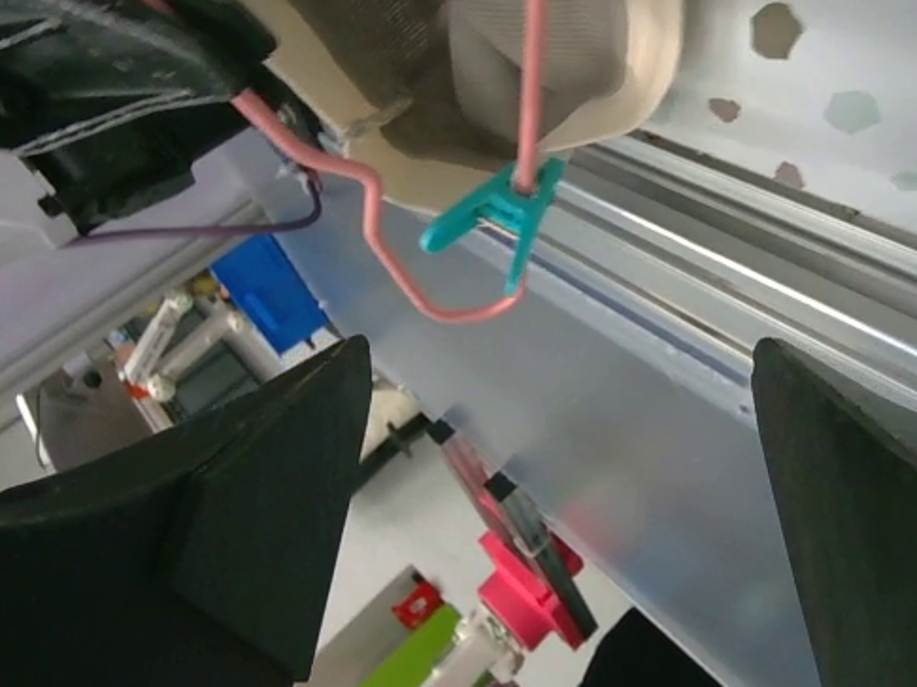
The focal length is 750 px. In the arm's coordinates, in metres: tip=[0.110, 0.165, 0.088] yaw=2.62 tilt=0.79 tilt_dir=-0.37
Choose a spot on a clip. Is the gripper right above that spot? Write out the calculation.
Clip: pixel (497, 202)
Going straight down, the gripper lands at: (799, 131)
Error right in the image ≈ -0.051 m
Error up in the image ≈ -0.025 m
Image right, in the arm's axes = (cos(yaw), sin(yaw)) = (cos(2.62), sin(2.62)) = (-0.867, 0.498)
Image up, in the arm's axes = (-sin(yaw), cos(yaw)) = (-0.498, -0.867)
Move = error right * image right + error up * image up = -0.051 * (-0.867, 0.498) + (-0.025) * (-0.498, -0.867) = (0.057, -0.004) m
New position = tip + move = (0.110, 0.165) + (0.057, -0.004) = (0.167, 0.161) m
Distance to move = sqrt(0.057^2 + (-0.004)^2) = 0.057 m
Lined up (within 0.02 m)? 0.057 >= 0.02, so no
